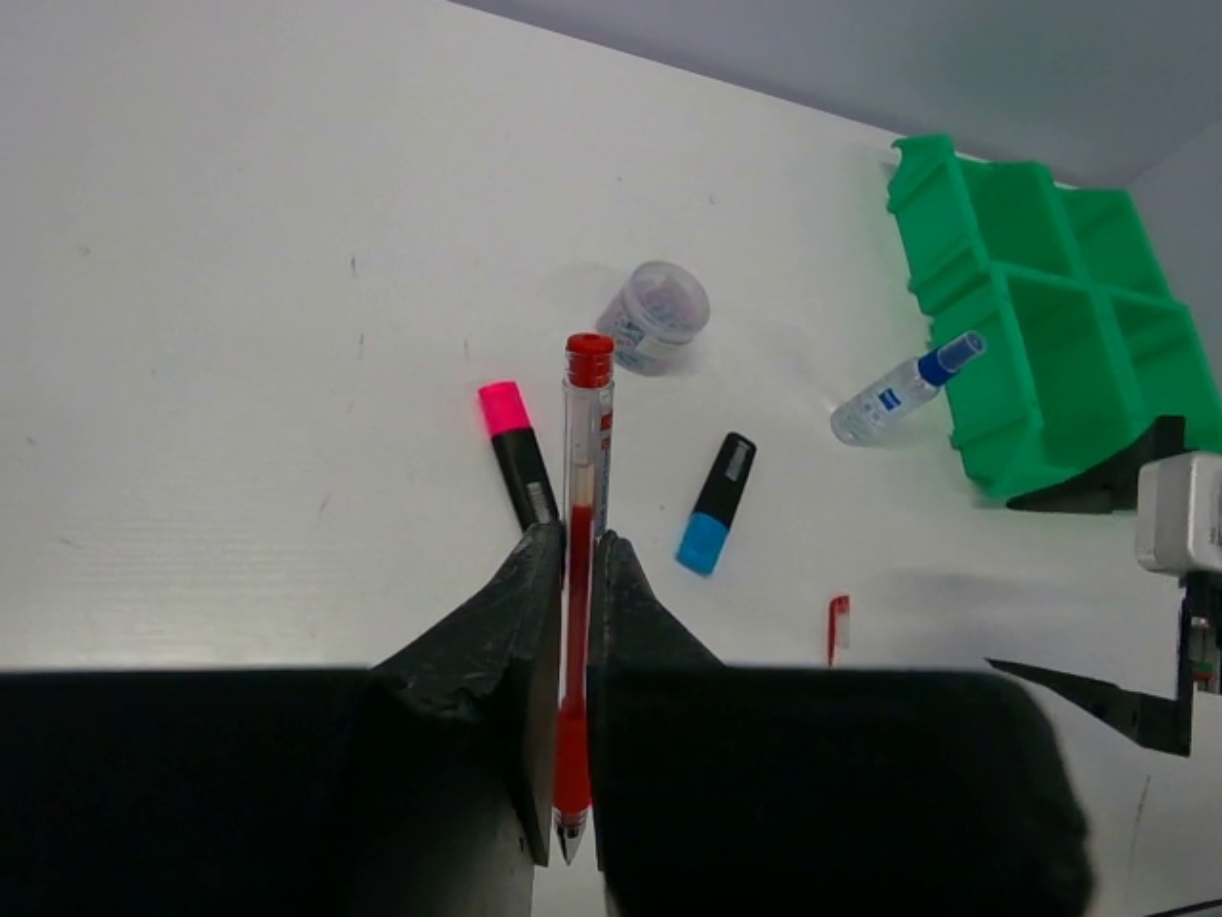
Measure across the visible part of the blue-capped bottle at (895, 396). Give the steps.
Real span ≈ 12.6 cm
Edge pixels: (839, 436), (982, 337)
Apparent span = √((982 − 839)² + (436 − 337)²) = 174 px
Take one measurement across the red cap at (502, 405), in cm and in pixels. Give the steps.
Real span ≈ 3.1 cm
Edge pixels: (496, 382), (510, 430)
Apparent span = √((510 − 496)² + (430 − 382)²) = 50 px
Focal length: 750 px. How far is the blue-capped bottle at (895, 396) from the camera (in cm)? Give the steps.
Depth = focal length × real span ÷ apparent span = 750 × 12.6 ÷ 174 = 54.3 cm
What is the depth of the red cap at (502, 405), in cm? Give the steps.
Depth = focal length × real span ÷ apparent span = 750 × 3.1 ÷ 50 = 46.5 cm
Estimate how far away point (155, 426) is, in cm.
38.9
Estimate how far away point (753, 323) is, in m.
0.577
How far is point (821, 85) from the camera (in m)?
0.705
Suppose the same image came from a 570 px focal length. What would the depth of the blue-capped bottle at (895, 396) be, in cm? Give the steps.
Depth = focal length × real span ÷ apparent span = 570 × 12.6 ÷ 174 = 41.3 cm
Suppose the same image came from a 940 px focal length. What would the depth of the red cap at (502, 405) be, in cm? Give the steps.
Depth = focal length × real span ÷ apparent span = 940 × 3.1 ÷ 50 = 58.3 cm
